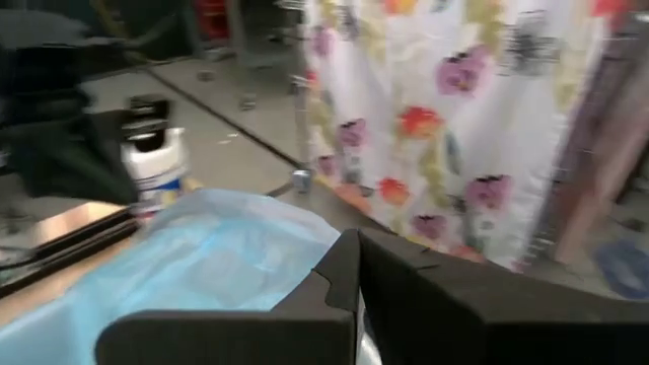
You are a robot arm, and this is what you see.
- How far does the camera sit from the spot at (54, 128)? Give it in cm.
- 22.8cm
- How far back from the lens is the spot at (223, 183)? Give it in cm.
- 222.1cm
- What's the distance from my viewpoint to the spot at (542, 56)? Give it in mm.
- 778mm
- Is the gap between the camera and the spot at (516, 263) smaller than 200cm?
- Yes
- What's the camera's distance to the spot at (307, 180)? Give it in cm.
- 202.5cm
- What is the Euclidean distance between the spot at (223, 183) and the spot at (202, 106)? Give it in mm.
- 1427mm
